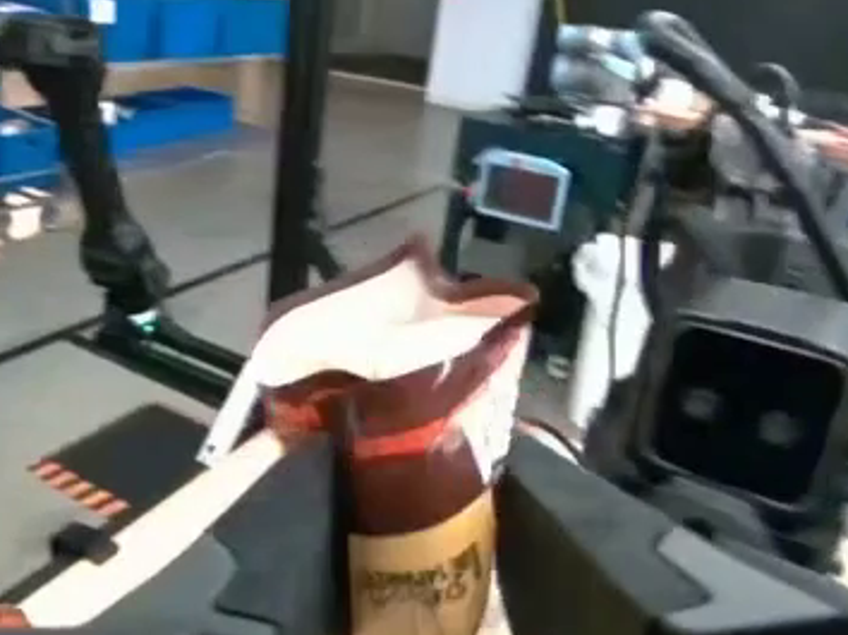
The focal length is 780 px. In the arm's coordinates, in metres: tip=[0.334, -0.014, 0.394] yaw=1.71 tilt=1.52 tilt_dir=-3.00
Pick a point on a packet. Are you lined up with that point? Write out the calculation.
Packet: at (398, 463)
Where the gripper would land if it went straight down: (406, 467)
Error right in the picture ≈ -0.003 m
Error up in the picture ≈ -0.015 m
Picture right, in the arm's axes = (cos(yaw), sin(yaw)) = (cos(1.71), sin(1.71)) = (-0.139, 0.990)
Picture up, in the arm's axes = (-sin(yaw), cos(yaw)) = (-0.990, -0.139)
Move = error right × picture right + error up × picture up = -0.003 × (-0.139, 0.990) + (-0.015) × (-0.990, -0.139) = (0.015, -0.001) m
Target = tip + move = (0.334, -0.014) + (0.015, -0.001) = (0.349, -0.015) m
Length of the move = √(0.015² + (-0.001)²) = 0.015 m
Lined up (within 0.02 m)? 0.015 < 0.02, so yes
